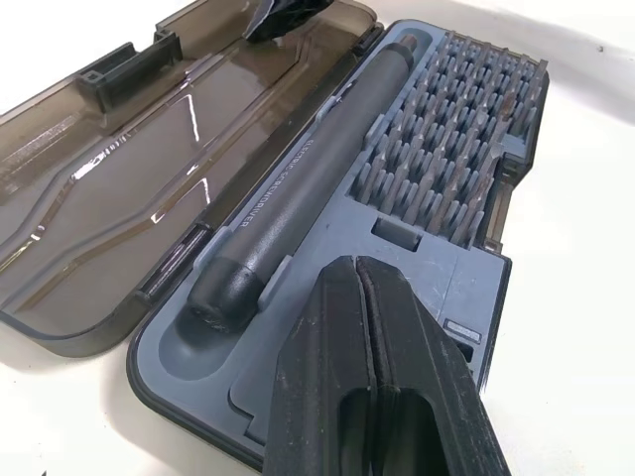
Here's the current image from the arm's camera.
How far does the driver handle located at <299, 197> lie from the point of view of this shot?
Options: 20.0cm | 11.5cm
11.5cm
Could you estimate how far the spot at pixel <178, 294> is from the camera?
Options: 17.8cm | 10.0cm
10.0cm
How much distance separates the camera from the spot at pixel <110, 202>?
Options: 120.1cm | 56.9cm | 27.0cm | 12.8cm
12.8cm
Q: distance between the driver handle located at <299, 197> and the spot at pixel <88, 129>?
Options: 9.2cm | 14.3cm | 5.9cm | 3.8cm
9.2cm
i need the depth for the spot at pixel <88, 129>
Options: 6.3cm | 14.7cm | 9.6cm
14.7cm
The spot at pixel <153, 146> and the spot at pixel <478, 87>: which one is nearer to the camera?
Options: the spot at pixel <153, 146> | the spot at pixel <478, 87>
the spot at pixel <153, 146>
